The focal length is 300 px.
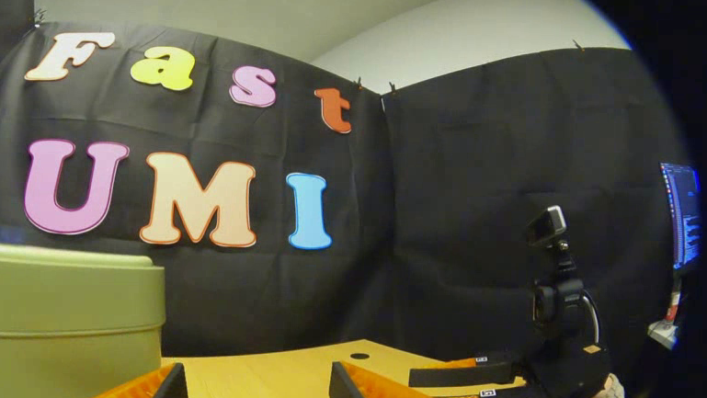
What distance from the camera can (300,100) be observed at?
1.051 metres

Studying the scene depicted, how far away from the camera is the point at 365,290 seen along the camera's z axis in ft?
3.304

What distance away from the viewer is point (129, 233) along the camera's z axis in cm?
55.3

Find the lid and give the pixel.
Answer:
(26,255)

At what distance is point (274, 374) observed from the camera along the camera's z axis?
499mm

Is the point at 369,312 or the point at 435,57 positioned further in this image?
the point at 435,57

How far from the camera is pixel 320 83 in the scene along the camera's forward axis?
1.151 m

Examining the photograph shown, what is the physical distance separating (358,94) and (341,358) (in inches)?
46.81

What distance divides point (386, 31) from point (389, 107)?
0.884m

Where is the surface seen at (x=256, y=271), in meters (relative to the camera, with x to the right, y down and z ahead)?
(-0.273, 0.235, 0.768)

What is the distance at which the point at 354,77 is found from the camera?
1715mm

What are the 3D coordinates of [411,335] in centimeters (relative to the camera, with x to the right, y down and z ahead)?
(23.7, 52.0, 91.5)

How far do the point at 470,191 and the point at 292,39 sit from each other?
1.753m

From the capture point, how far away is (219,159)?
782 millimetres

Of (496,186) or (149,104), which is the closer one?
(149,104)

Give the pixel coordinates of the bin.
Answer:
[31, 320]

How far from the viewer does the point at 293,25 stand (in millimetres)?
1724

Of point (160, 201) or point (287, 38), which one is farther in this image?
point (287, 38)

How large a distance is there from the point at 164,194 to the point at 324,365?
653mm
